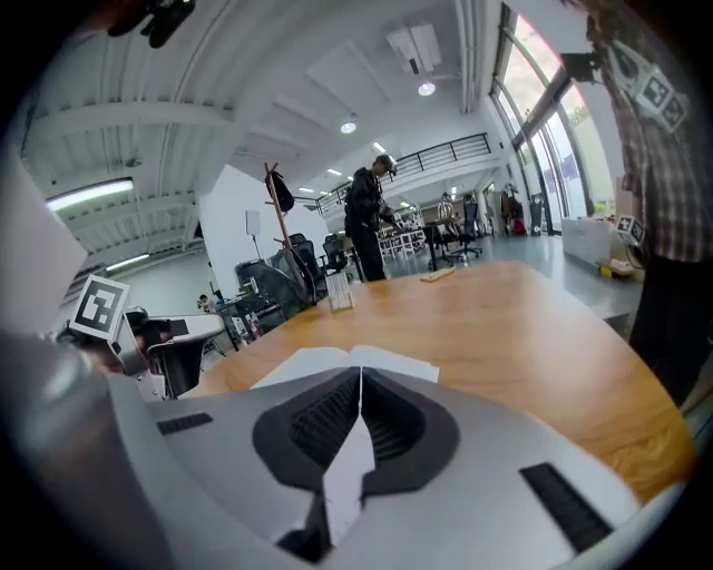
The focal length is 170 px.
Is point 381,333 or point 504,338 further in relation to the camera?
point 381,333

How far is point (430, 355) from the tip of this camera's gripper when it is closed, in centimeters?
23.0

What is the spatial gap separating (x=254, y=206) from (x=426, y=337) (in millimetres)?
4103

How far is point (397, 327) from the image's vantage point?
0.415 metres

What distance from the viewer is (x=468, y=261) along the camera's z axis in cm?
253.1

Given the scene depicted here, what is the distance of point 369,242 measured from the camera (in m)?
1.749

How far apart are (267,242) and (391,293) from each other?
11.626ft

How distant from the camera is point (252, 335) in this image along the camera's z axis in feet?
4.646

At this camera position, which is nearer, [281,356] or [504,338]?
[504,338]

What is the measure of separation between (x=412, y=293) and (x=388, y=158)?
1598 millimetres

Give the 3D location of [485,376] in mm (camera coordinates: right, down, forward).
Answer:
(181, 133, 193)

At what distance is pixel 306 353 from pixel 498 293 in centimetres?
55.8

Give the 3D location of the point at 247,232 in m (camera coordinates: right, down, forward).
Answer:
(-1.749, -0.832, 2.265)

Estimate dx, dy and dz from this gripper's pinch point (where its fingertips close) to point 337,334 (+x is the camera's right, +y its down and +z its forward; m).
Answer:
(-0.060, 0.088, 0.363)

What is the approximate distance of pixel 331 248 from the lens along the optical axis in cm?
376.4

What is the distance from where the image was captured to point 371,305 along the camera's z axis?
2.042 ft

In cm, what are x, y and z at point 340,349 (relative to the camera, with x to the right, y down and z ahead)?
(-4.9, 15.3, 38.9)

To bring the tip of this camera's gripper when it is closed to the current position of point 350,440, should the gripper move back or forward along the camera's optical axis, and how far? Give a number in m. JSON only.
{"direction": "forward", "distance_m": 0.056}

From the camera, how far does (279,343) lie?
0.509 meters

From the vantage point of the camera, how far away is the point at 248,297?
1394 millimetres

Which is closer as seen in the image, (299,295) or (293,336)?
(293,336)

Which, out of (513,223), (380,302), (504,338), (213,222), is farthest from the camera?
(513,223)

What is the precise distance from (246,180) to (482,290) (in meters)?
4.482

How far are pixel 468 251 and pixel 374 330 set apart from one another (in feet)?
10.229

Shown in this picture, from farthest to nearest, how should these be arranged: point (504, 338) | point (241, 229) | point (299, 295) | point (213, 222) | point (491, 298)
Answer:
point (241, 229), point (213, 222), point (299, 295), point (491, 298), point (504, 338)

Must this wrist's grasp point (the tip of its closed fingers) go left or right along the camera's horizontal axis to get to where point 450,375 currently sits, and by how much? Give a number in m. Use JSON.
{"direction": "right", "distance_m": 0.144}

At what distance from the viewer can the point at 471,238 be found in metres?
2.541
